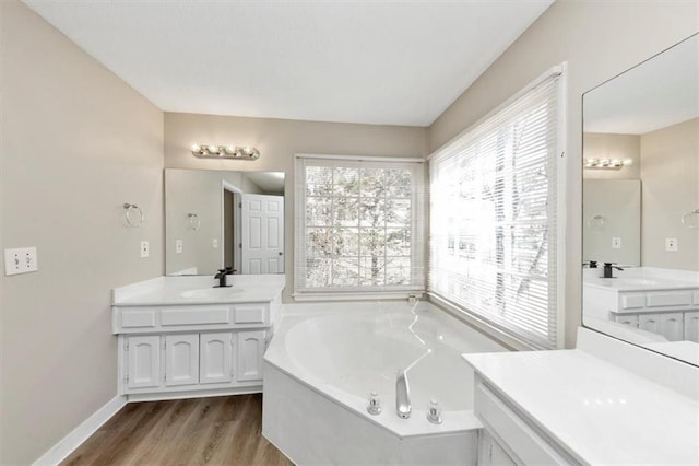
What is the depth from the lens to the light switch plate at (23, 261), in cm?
145.7
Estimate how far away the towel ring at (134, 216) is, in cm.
232.2
